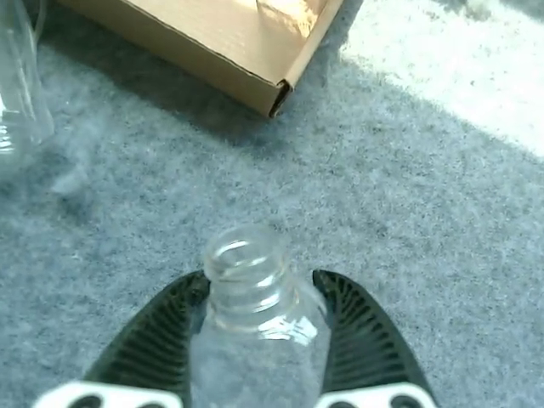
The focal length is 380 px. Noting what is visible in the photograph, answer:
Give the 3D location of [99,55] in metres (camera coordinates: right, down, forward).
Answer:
(-0.094, -0.077, 0.199)

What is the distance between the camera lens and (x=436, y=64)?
238mm

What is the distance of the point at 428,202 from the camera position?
0.220 m

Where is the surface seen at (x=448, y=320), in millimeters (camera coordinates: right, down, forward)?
(91, 63, 210)

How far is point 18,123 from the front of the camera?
18.5 cm

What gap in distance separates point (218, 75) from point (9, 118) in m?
0.103

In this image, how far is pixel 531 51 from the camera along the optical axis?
0.256 metres

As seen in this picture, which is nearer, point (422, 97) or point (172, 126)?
point (172, 126)

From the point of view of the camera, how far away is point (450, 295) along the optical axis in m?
0.213

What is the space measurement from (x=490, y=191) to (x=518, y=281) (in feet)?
0.178

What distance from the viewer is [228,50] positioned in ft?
0.693

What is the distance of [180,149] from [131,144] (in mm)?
24

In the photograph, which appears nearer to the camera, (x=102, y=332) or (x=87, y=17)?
(x=102, y=332)

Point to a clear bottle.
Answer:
(247, 315)

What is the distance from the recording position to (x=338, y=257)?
0.204 meters

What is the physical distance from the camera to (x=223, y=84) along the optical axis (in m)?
0.194

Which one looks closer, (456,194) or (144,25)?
(144,25)
